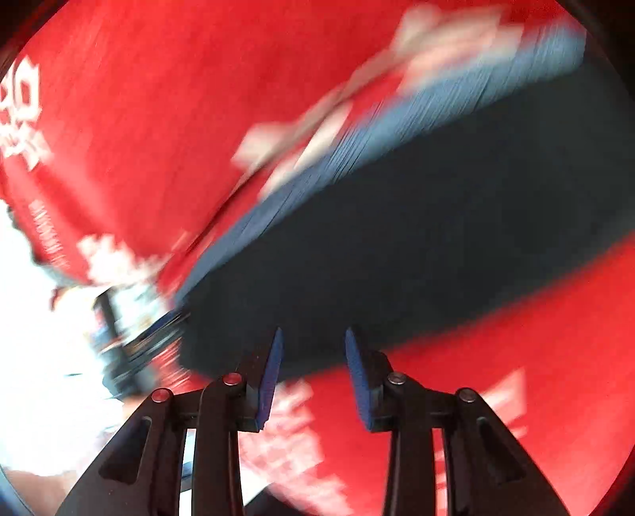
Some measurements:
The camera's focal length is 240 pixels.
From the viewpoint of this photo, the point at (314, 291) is 0.170 meters away.
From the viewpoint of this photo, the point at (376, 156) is 0.151 meters away.
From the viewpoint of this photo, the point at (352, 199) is 0.159 meters away.
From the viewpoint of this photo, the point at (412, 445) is 0.048 meters away.
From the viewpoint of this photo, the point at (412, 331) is 0.125 meters away.
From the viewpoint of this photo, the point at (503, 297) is 0.096 meters away.
